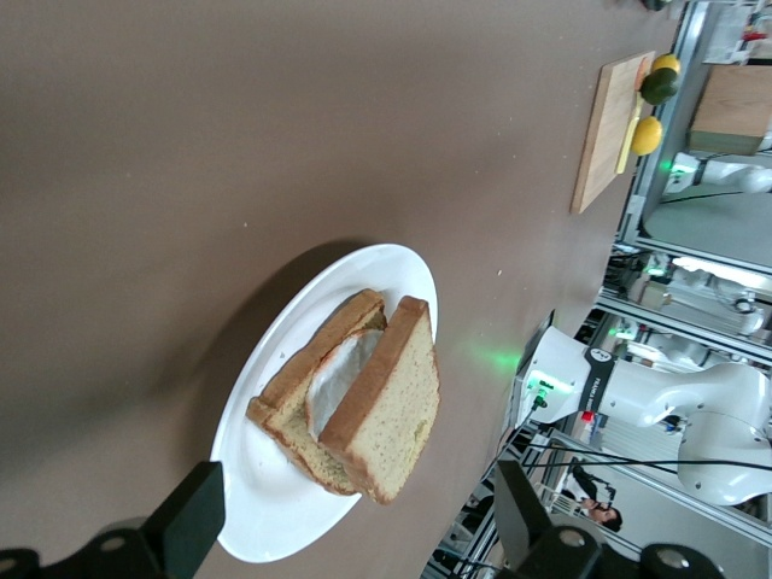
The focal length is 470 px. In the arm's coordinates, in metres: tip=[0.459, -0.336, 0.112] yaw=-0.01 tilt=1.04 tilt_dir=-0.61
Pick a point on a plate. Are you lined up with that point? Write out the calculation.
Plate: pixel (280, 512)
Where the gripper would land if lowered straight down: (162, 345)
Offset right in the image ≈ 0.025 m
Offset up in the image ≈ -0.157 m
Image right, in the arm's axes = (cos(yaw), sin(yaw)) = (cos(-0.01), sin(-0.01)) = (1.000, -0.010)
Image up, in the arm's axes = (-sin(yaw), cos(yaw)) = (0.010, 1.000)
Move = offset right * image right + offset up * image up = 0.025 * (1.000, -0.010) + (-0.157) * (0.010, 1.000) = (0.023, -0.157) m
Target = tip + move = (0.459, -0.336) + (0.023, -0.157) = (0.482, -0.493) m
Length of the move = sqrt(0.023^2 + (-0.157)^2) = 0.159 m
Lined up (within 0.02 m)? 0.159 >= 0.02, so no
